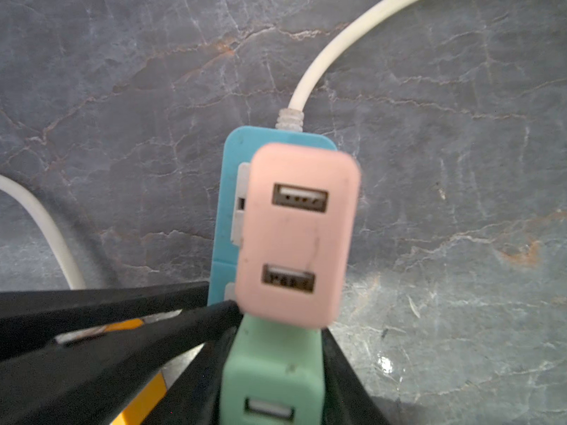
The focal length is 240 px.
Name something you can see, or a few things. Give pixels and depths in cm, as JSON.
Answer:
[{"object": "green plug", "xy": [274, 370], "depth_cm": 5.9}]

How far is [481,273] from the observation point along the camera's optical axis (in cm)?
12.6

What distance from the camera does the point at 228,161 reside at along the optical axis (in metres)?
0.100

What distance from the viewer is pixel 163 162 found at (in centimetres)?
13.5

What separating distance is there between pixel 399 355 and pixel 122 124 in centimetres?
19.8

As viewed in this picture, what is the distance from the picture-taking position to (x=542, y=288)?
12.5cm

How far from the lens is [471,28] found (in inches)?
4.51

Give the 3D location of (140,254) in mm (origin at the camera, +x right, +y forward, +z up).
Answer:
(-86, 142, -24)

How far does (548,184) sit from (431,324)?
0.279ft

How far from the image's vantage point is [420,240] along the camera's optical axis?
0.416 ft

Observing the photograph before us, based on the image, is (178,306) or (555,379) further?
(555,379)

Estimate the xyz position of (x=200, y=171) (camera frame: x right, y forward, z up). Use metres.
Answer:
(-0.047, 0.133, 0.022)

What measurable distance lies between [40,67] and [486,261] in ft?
0.885

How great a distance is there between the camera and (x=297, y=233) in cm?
5.5

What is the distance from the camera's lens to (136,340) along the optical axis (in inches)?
2.79

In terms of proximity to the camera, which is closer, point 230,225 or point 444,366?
point 230,225

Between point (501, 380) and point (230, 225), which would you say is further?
point (501, 380)

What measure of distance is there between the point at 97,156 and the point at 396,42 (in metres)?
0.175
